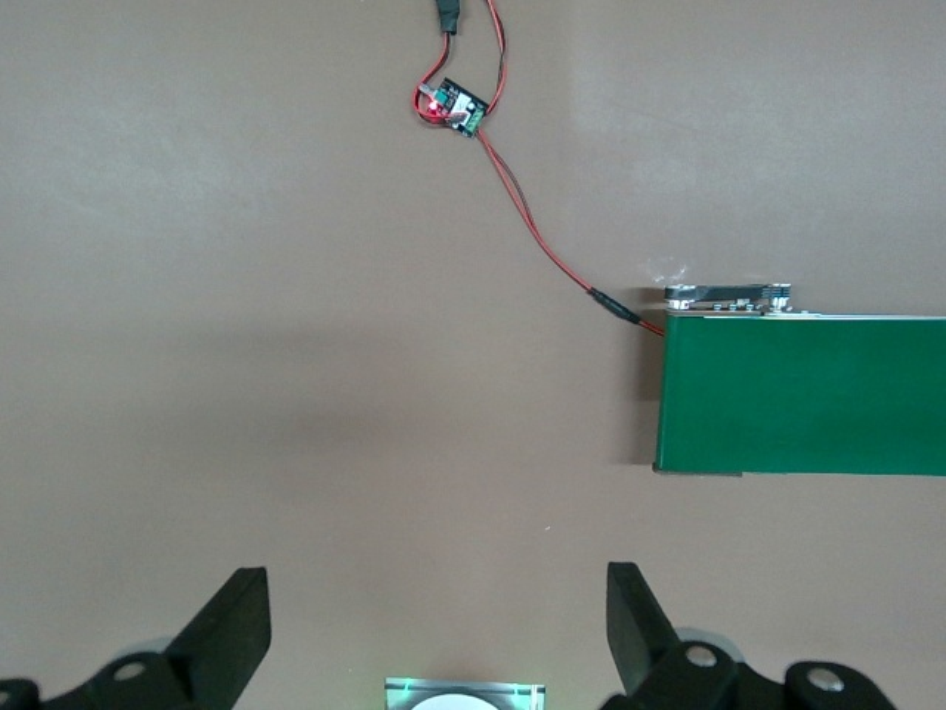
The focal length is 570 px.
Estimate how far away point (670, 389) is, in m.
0.53
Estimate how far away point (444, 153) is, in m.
0.55
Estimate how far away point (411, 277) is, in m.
0.58
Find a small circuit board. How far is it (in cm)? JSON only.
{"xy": [451, 96], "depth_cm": 53.1}
